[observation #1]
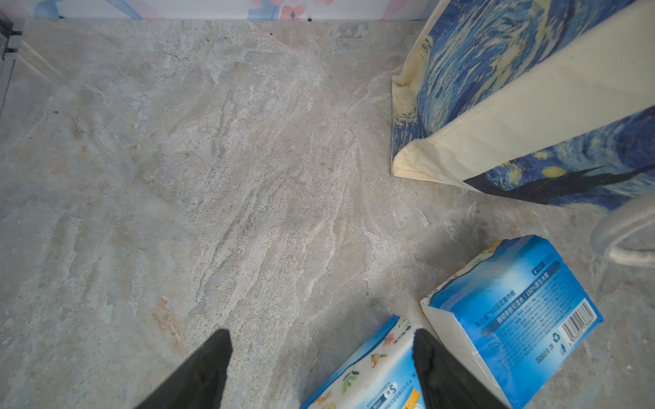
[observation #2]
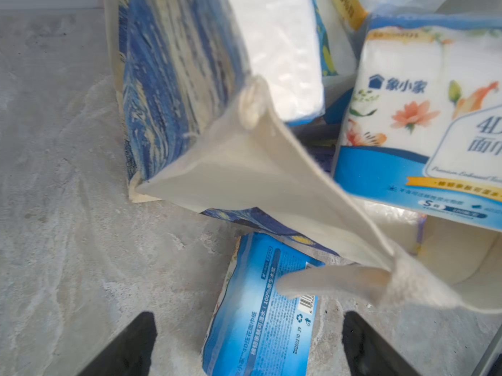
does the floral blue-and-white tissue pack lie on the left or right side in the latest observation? right
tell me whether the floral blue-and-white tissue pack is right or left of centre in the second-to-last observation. right
